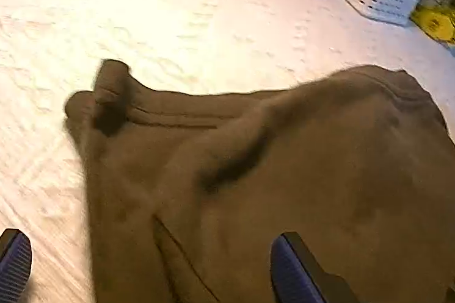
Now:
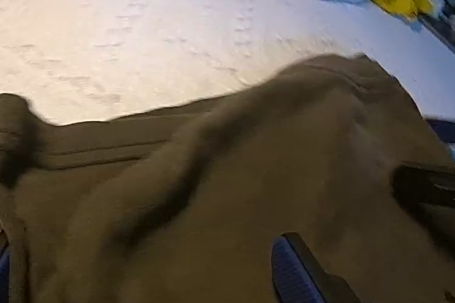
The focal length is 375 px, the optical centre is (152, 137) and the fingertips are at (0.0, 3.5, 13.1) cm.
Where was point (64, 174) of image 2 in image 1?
[154, 129]
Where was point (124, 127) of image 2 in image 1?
[203, 101]
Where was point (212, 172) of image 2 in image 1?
[273, 146]
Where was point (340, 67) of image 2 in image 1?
[382, 77]
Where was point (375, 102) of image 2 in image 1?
[409, 111]
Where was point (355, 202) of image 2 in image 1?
[384, 189]
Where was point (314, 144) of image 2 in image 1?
[355, 136]
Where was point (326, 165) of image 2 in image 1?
[363, 155]
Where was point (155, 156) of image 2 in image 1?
[228, 126]
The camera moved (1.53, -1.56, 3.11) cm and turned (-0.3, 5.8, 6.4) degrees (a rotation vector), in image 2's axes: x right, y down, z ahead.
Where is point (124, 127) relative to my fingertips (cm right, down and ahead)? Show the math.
Match in image 1: (203, 101)
Lens distortion: small
With the camera's turn undone = (203, 101) rotated by (0.3, -5.8, -6.4) degrees = (160, 96)
Parallax in x = 160 − 124 = 36 px
Pixels from centre = 160 − 152 = 8 px
Depth = (focal length × move right − pixels from centre × move ahead) / parallax = (375 × 1.53 − 8 × 3.11) / 36 = (573.75 − 24.88) / 36 = 548.87 / 36 = 15.2 cm
Right of the camera = (x − centre x) × depth / focal length = (124 − 152) × 15.2 / 375 = -1.1 cm
Down from the camera = (y − centre y) × depth / focal length = (127 − 137) × 15.2 / 375 = -0.4 cm
From the fingertips = (right, down, depth) − fingertips = (-1.1, -0.4, 15.2) − (0.0, 3.5, 13.1) = (-1.1, -3.9, 2.1) cm
Between the fingers? no
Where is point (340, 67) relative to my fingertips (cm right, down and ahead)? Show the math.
Match in image 1: (382, 77)
Lens distortion: too large to triangulate
Depth ≈ 19.0 cm
Right of the camera ≈ 10.6 cm
Down from the camera ≈ -4.0 cm
From the fingertips = (right, down, depth) − fingertips = (10.6, -4.0, 19.0) − (0.0, 3.5, 13.1) = (10.6, -7.5, 5.9) cm
Between the fingers? no
